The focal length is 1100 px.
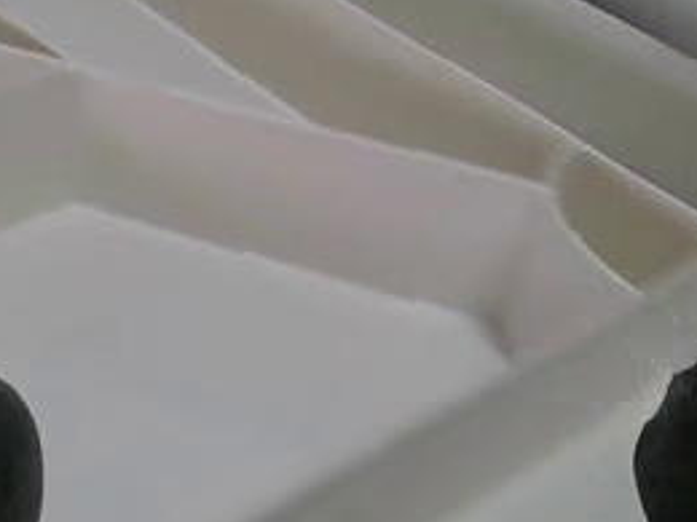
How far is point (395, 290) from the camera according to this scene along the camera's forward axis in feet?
0.698

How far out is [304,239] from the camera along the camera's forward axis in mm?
212

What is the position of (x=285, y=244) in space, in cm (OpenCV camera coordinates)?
(-1.2, -0.3, 21.3)

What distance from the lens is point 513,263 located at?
0.201 metres

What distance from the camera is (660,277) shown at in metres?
0.187

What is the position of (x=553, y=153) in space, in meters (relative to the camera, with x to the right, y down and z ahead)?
(0.038, -0.020, 0.210)

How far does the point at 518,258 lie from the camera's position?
0.201 meters

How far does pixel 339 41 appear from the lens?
245 mm

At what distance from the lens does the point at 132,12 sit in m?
0.274

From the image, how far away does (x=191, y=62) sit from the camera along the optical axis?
25.7 centimetres

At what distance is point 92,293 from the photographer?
7.87 inches
